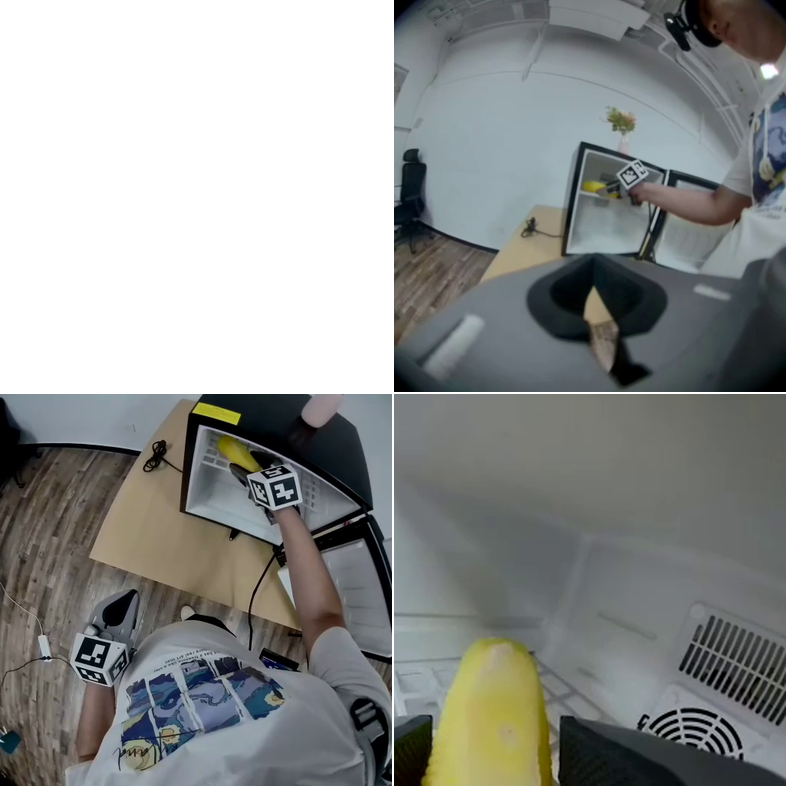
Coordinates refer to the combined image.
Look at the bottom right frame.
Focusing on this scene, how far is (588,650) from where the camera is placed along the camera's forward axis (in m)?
0.214

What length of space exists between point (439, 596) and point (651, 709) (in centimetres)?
18.7

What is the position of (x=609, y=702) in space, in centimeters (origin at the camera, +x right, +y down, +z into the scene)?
(2.3, 10.0, 19.4)

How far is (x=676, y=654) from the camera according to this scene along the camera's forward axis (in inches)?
6.75

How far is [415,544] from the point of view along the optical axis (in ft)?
0.342

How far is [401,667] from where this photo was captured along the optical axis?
0.114m

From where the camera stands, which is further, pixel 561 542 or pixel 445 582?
pixel 561 542

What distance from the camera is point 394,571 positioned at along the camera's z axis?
9.8cm

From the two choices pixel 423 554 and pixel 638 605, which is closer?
pixel 423 554

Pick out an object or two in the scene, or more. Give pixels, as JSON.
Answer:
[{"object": "white wire shelf", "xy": [395, 676]}, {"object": "round fan grille", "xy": [698, 733]}]

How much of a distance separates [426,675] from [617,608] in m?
0.169

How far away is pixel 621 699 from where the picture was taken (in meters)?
0.189

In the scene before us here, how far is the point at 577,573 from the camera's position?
226mm

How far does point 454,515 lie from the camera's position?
0.120m

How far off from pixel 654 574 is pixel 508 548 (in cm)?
11.7

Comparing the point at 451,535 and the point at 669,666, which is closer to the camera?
the point at 451,535

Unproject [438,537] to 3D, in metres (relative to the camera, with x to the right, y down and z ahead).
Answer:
(-0.093, -0.037, 0.115)

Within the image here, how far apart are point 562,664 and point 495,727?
16.0cm
